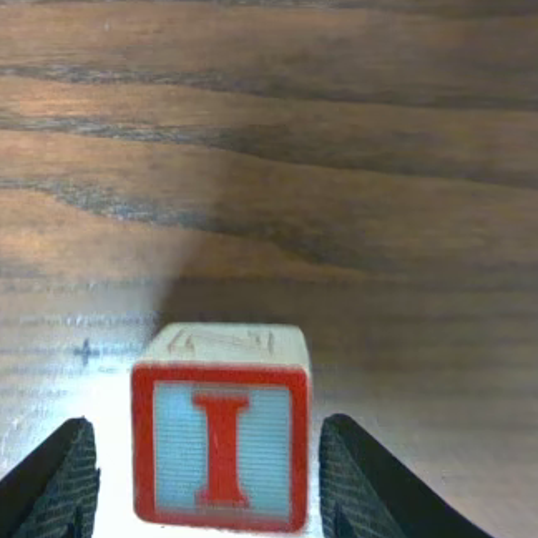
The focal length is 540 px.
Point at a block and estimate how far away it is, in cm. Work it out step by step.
Location: (223, 382)
Opposite edges: (133, 424), (307, 429)
Size in the image = sqrt((307 - 133)^2 + (429 - 424)^2) = 174 px
Actual size: about 2.8 cm
Depth = focal length * actual size / size in the image = 540 * 2.8 / 174 = 8.7 cm
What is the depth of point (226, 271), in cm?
11.7
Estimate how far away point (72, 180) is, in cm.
12.1
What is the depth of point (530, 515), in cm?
11.3
